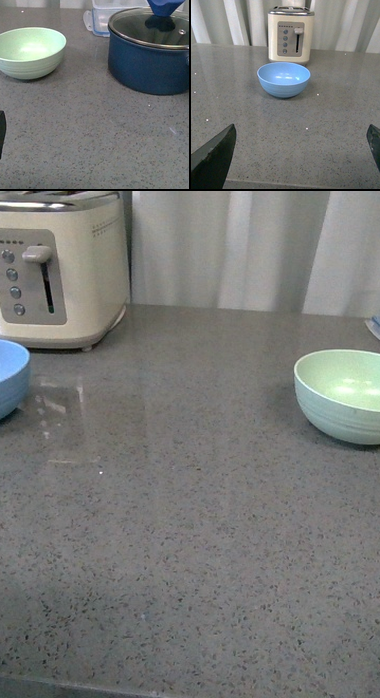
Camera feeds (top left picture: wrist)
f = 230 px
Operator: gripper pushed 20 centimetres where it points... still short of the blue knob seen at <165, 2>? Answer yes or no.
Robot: Yes.
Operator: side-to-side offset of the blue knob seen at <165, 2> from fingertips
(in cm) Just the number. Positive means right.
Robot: +12.4
